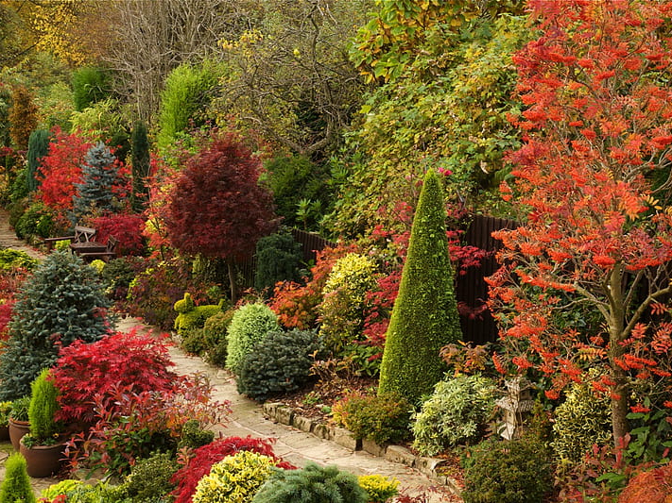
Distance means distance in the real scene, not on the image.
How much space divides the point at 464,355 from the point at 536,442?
1380mm

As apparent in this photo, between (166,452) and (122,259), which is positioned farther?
(122,259)

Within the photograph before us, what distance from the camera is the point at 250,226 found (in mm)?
12145

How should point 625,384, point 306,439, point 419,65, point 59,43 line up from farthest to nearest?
point 59,43, point 419,65, point 306,439, point 625,384

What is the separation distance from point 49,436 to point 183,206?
5.47 metres

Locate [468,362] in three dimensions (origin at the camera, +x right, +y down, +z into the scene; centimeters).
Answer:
(130, 109, 709)

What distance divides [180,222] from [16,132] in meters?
18.0

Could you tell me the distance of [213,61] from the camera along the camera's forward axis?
18.3 metres

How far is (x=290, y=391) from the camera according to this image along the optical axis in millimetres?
9018

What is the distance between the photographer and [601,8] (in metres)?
5.05

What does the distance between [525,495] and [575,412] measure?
0.96 m

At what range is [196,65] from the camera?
18887mm

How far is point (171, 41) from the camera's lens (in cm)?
2030

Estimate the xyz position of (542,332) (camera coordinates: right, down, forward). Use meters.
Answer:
(1.62, 0.64, 5.69)

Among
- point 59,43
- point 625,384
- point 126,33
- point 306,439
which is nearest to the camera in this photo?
point 625,384

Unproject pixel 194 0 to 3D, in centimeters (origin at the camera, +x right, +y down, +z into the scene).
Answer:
(-381, -676, 1945)

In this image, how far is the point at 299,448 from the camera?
747cm

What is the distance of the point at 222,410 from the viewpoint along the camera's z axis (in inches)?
285

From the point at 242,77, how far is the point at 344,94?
241 cm

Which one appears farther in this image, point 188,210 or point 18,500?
point 188,210

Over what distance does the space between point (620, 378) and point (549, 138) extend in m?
1.91

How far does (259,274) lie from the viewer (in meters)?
11.9

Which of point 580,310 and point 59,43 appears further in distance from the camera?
point 59,43
